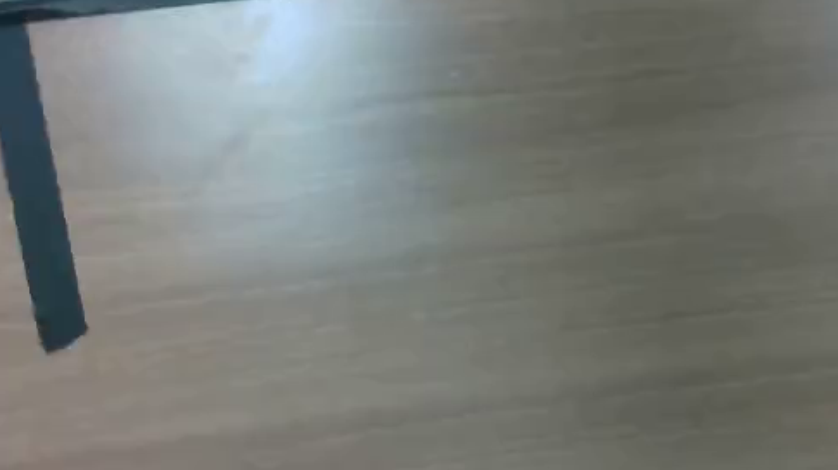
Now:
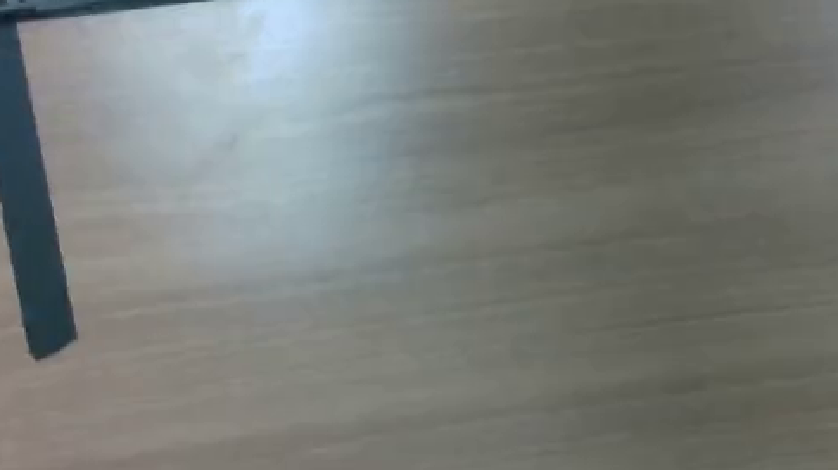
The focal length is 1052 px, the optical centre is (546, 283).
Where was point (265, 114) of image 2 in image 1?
[270, 115]
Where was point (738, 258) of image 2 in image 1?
[732, 257]
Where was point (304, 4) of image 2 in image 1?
[309, 6]
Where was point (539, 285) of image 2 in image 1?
[537, 283]
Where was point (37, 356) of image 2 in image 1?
[48, 349]
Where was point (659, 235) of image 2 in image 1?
[654, 234]
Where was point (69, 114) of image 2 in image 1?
[79, 114]
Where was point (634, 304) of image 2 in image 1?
[630, 302]
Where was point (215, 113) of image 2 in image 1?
[221, 113]
